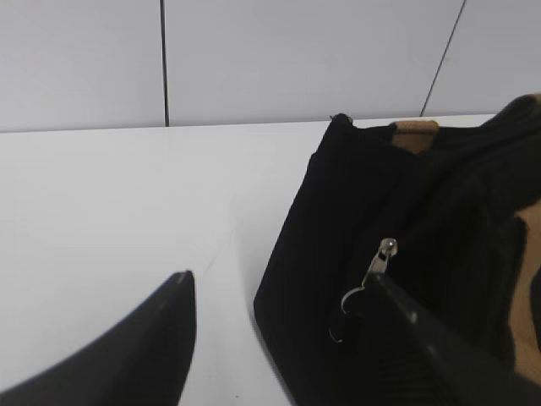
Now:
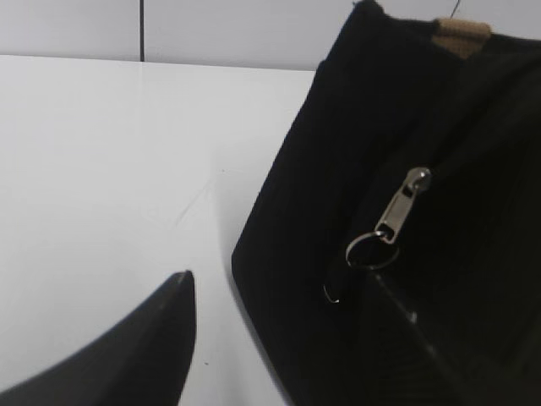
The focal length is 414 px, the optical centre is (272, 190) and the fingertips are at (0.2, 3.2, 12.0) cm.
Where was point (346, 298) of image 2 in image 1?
[347, 339]
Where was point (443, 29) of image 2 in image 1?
[400, 129]
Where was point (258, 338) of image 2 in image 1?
[280, 375]
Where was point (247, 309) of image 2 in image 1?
[269, 350]
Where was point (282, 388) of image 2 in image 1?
out of view
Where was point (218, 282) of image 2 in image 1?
[243, 325]
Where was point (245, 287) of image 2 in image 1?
[266, 330]
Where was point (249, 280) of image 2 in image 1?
[270, 324]
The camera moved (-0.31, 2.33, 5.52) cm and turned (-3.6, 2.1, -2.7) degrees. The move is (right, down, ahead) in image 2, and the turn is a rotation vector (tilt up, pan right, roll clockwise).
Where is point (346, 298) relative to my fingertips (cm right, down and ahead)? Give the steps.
Match in image 1: (347, 339)
Lens distortion: small
With the camera's turn undone = (347, 339) rotated by (3.6, -2.1, 2.7) degrees = (324, 312)
Shift in x = 324 − 346 = -22 px
Pixels from centre = 324 − 272 = 52 px
Depth = (focal length × move right − pixels from centre × move ahead) ÷ shift = (414 × (-0.31) − 52 × 5.52) ÷ (-22) = (-128.34 − 287.04) ÷ (-22) = -415.38 ÷ (-22) = 18.9 cm
Right of the camera = (x − centre x) × depth ÷ focal length = (346 − 272) × 18.9 ÷ 414 = 3.4 cm
Down from the camera = (y − centre y) × depth ÷ focal length = (298 − 190) × 18.9 ÷ 414 = 4.9 cm
Offset = (right, down, depth) − fingertips = (3.4, 4.9, 18.9) − (0.2, 3.2, 12.0) = (3.2, 1.7, 6.9) cm
Between the fingers? no
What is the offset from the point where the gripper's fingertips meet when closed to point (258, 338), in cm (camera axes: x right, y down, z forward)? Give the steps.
Match in image 1: (280, 375)
Lens distortion: small
With the camera's turn undone = (280, 375) rotated by (3.6, -2.1, 2.7) degrees = (257, 344)
Shift in y = 344 − 338 = 6 px, too small to triangulate
Estimated depth ≈ 25.2 cm
Right of the camera = (x − centre x) × depth ÷ focal length = (258 − 272) × 25.2 ÷ 414 = -0.9 cm
Down from the camera = (y − centre y) × depth ÷ focal length = (338 − 190) × 25.2 ÷ 414 = 9.0 cm
Offset = (right, down, depth) − fingertips = (-0.9, 9.0, 25.2) − (0.2, 3.2, 12.0) = (-1.1, 5.8, 13.2) cm
Between the fingers? no
